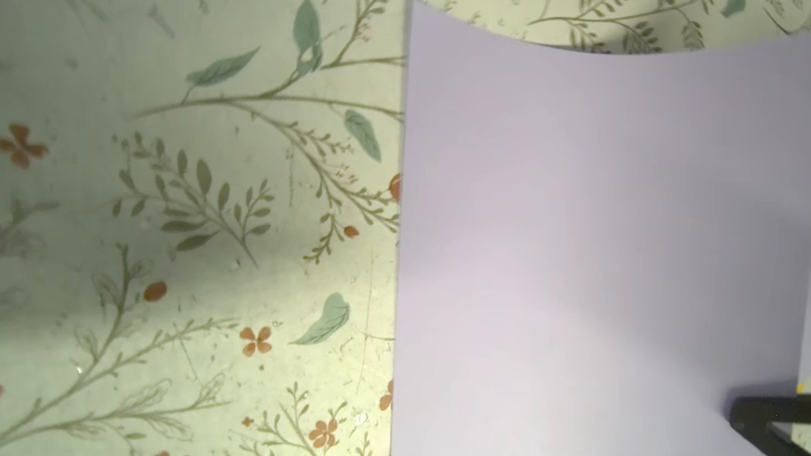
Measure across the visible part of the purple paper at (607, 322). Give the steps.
True size ≈ 19.6 cm
Edges: (397, 311), (801, 333)
Size in the image = √((801 − 397)² + (333 − 311)²) = 405 px
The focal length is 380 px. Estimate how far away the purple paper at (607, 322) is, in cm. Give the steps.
Distance = focal length × true size ÷ size in the image = 380 × 19.6 ÷ 405 = 18.4 cm
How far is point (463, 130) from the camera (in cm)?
18.4
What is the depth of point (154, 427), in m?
0.143
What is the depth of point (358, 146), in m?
0.165
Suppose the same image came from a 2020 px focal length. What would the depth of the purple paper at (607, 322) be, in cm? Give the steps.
Distance = focal length × true size ÷ size in the image = 2020 × 19.6 ÷ 405 = 97.8 cm
